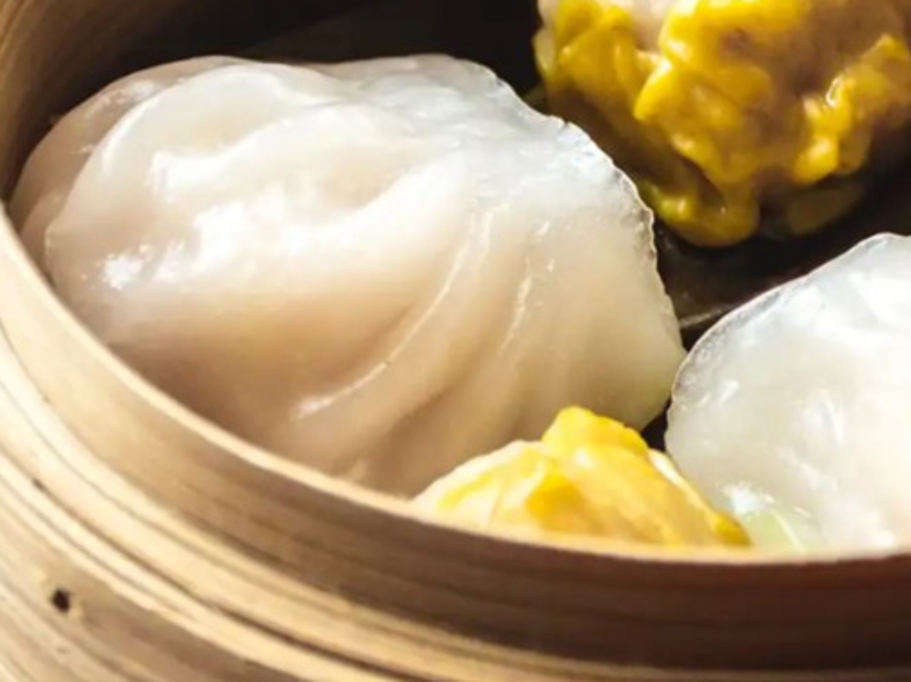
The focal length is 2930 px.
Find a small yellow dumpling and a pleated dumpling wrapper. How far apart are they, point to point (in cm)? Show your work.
Small yellow dumpling: pixel (741, 38), depth ≈ 27.4 cm
Pleated dumpling wrapper: pixel (354, 256), depth ≈ 25.1 cm
Gap across the image ≈ 3.9 cm
Depth gap = 27.4 - 25.1 = 2.3 cm
Straight-line distance = sqrt(gap across the image^2 + depth gap^2) = sqrt(3.9^2 + 2.3^2) = 4.5 cm
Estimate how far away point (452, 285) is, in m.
0.253
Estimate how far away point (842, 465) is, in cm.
24.0
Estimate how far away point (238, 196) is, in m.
0.254
